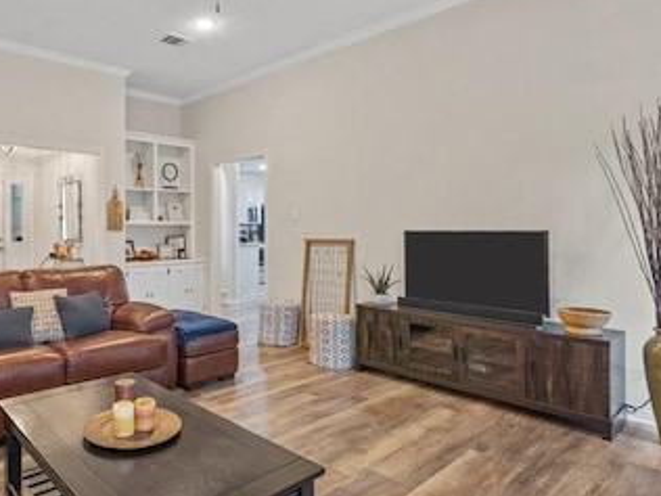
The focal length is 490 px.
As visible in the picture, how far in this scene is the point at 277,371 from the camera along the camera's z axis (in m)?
4.20

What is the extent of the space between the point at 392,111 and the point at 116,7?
2569mm

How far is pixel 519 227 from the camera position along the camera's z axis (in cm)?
403

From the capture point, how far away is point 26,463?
2282 millimetres

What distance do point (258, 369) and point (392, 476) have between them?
1.87 metres

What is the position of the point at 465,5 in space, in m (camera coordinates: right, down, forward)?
(0.97, -1.94, 4.18)

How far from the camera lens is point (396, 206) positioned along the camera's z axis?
15.2 feet

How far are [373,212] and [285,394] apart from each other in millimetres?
1948

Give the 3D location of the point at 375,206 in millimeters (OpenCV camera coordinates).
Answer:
(325, -407, 4781)

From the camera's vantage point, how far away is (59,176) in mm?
5936

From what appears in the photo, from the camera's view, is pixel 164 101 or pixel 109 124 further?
pixel 164 101

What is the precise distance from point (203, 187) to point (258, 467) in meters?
5.17

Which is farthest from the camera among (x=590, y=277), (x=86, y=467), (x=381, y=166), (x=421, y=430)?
(x=381, y=166)

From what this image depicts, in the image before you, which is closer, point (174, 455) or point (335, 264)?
point (174, 455)

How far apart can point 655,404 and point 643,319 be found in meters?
0.59

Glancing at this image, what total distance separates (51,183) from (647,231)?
21.0ft

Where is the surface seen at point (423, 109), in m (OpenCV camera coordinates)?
(0.70, -1.19, 4.45)

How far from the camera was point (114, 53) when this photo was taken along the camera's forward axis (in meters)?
4.55

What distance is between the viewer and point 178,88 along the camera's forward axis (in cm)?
599

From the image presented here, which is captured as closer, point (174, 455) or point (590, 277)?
point (174, 455)

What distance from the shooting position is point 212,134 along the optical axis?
20.2 feet

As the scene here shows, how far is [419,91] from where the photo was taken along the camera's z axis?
446 cm

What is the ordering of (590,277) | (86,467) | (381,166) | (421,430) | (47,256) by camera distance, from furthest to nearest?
1. (47,256)
2. (381,166)
3. (590,277)
4. (421,430)
5. (86,467)
